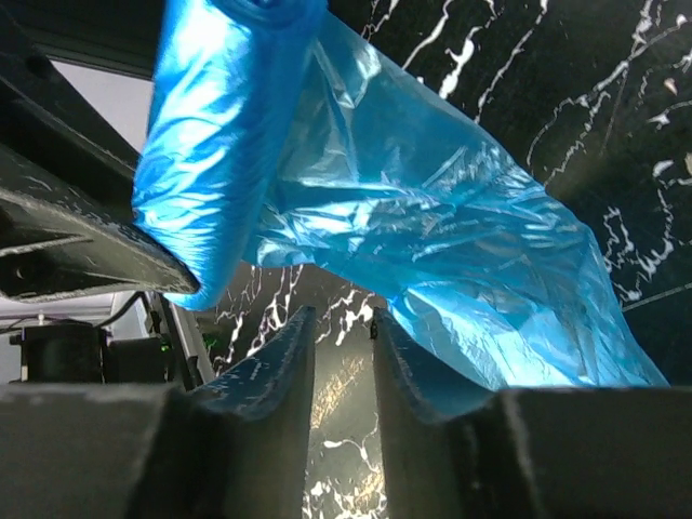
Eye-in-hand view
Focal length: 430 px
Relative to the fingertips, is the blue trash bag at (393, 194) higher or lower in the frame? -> higher
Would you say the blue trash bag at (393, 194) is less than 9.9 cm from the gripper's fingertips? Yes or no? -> yes
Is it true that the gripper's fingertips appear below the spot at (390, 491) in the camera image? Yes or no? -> no
